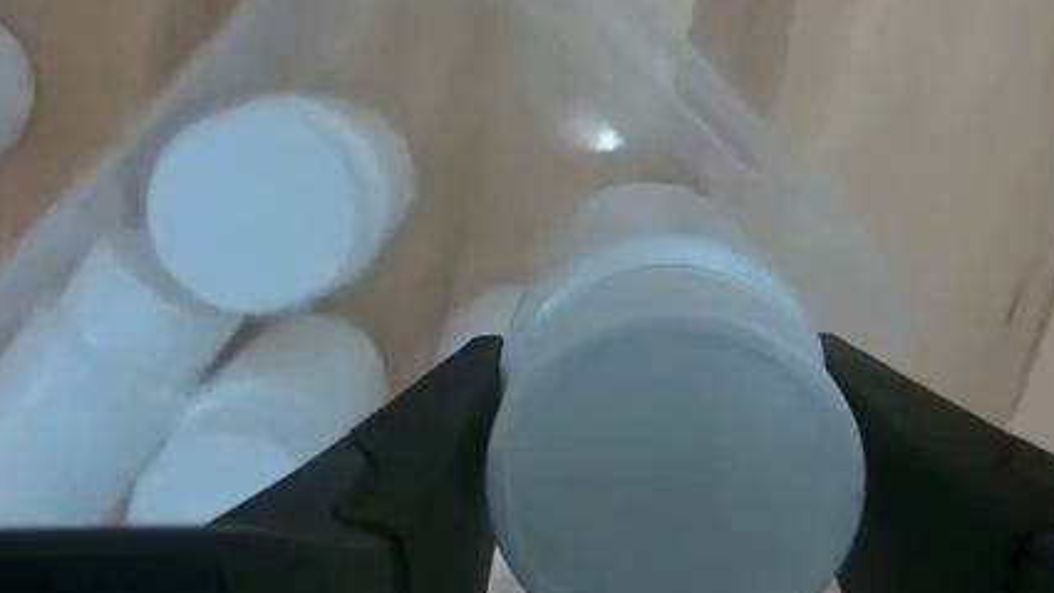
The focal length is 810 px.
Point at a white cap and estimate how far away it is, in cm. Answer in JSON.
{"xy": [135, 318], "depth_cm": 17.0}
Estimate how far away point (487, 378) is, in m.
0.090
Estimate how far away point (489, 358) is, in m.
0.096
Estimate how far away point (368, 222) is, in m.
0.142
